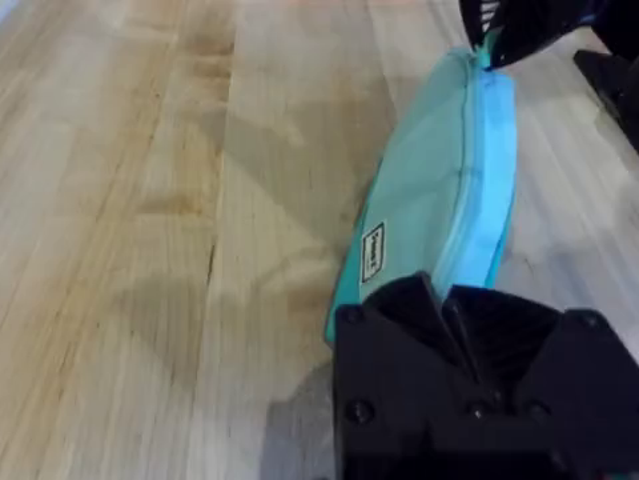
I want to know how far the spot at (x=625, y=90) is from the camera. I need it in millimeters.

~497 millimeters.

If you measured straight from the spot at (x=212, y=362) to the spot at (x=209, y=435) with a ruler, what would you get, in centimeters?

~3.6 centimeters.

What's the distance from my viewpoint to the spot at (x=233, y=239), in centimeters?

~29.3 centimeters.

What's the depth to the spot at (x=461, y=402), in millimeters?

~104 millimeters.

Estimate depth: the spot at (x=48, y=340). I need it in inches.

~9.2 inches.

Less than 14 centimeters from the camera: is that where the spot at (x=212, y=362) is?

No.

